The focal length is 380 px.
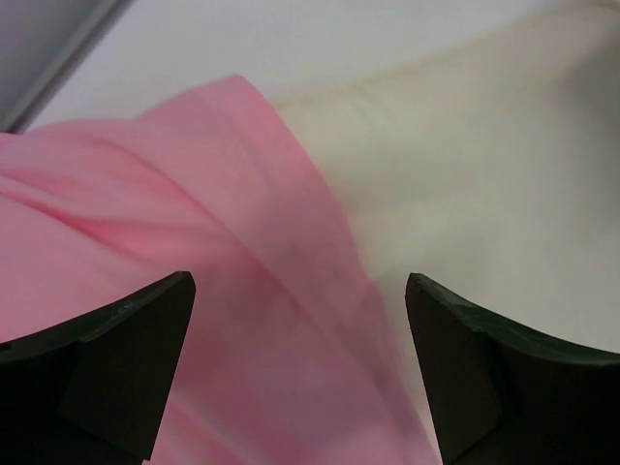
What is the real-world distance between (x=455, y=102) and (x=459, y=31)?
0.046 meters

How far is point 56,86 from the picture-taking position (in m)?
0.324

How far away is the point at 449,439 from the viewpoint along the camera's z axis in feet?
0.336

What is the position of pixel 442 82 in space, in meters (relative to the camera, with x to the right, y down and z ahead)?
(0.087, -0.104, 0.251)

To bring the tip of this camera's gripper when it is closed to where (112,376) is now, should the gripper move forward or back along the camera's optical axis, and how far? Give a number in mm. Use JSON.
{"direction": "back", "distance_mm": 58}

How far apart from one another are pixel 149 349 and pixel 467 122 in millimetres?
229

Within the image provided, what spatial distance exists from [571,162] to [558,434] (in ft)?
0.741

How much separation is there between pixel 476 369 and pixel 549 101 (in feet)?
0.737

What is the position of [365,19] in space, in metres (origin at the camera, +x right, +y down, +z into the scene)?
(0.037, -0.150, 0.258)

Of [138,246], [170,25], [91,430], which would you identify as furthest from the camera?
[170,25]

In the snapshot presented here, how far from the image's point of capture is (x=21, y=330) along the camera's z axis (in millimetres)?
214

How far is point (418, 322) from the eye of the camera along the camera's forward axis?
0.132 meters

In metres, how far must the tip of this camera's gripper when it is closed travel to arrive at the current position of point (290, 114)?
0.160

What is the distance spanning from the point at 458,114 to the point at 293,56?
12.3 centimetres

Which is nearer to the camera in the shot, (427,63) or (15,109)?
(427,63)

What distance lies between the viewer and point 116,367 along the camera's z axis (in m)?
0.093

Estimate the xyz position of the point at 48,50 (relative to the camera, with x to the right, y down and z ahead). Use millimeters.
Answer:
(-237, -168, 336)

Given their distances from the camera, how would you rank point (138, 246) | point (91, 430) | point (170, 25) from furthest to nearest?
point (170, 25), point (138, 246), point (91, 430)

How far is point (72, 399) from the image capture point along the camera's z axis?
7.7 cm

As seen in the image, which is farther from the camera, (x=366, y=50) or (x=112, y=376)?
(x=366, y=50)

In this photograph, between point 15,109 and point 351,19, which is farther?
point 15,109

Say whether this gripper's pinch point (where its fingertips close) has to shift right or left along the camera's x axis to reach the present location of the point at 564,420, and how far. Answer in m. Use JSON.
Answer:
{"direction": "right", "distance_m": 0.045}

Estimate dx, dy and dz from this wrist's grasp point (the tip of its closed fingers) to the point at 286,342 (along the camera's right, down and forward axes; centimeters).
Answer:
(-0.8, 4.1, 5.7)

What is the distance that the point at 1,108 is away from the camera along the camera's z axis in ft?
1.128

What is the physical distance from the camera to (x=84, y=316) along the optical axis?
0.098 metres

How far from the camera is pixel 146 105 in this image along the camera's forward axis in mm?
301
